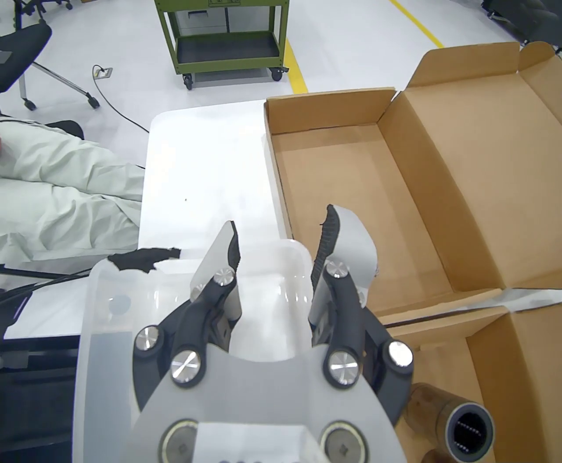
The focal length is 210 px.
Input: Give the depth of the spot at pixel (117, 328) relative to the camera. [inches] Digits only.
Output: 8.1
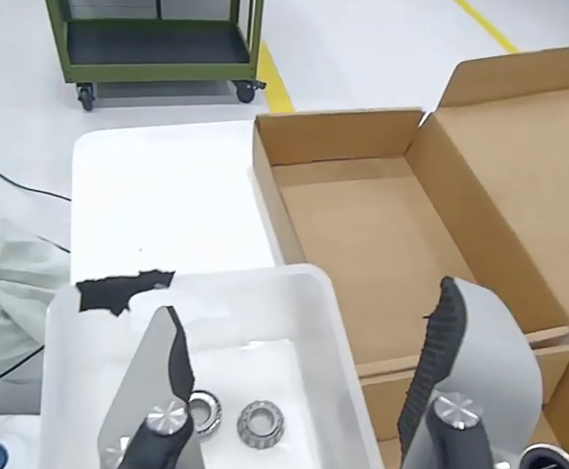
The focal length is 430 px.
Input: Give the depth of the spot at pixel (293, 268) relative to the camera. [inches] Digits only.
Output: 12.7
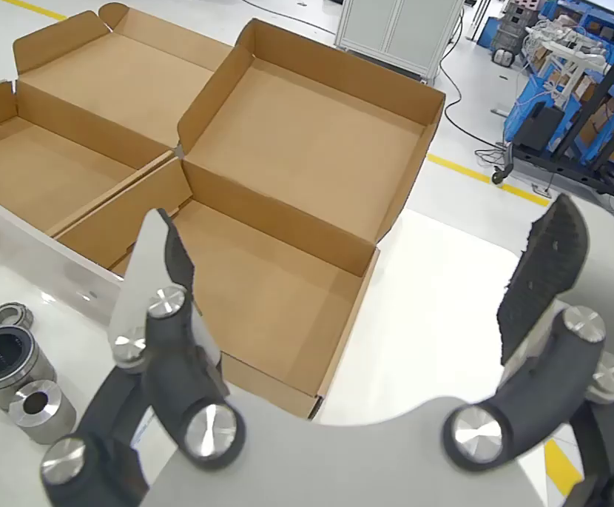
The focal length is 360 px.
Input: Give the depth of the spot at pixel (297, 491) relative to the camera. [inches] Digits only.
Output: 2.4
